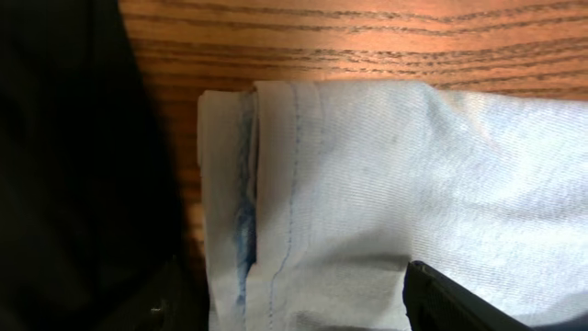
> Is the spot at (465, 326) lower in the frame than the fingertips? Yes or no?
Yes
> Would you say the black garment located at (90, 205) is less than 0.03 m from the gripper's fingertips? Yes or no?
No
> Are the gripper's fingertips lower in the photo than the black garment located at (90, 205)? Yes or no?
Yes
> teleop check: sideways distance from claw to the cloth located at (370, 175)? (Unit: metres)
0.025 m to the right
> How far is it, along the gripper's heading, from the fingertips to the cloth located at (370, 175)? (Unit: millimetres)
14 mm
